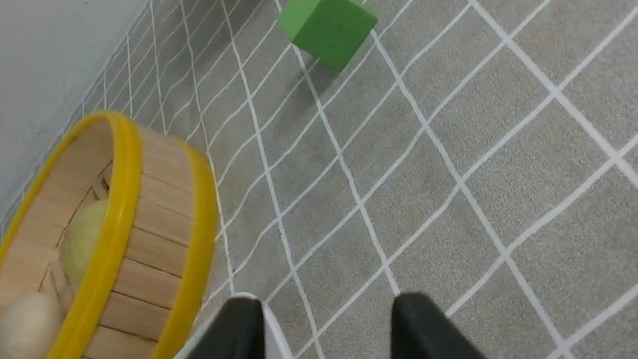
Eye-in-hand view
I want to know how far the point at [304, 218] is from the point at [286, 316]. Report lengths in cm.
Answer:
5.0 cm
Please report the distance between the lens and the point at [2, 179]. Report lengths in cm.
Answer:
89.2 cm
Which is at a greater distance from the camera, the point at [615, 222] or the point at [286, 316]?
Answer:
the point at [286, 316]
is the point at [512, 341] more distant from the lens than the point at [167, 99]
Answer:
no
